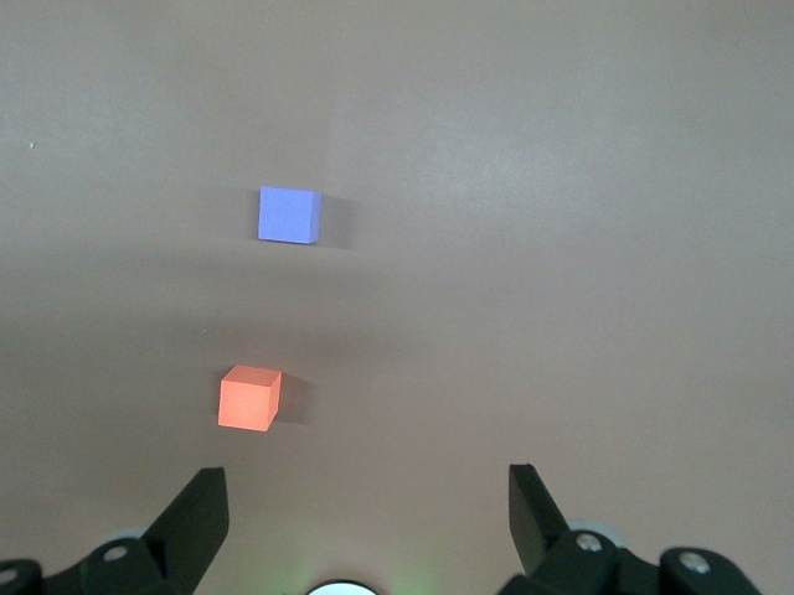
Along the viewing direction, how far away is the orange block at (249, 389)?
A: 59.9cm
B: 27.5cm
A: 59.9cm
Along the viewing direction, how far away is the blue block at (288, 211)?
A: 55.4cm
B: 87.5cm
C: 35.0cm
A: 55.4cm
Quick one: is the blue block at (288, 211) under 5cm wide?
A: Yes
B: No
B: No
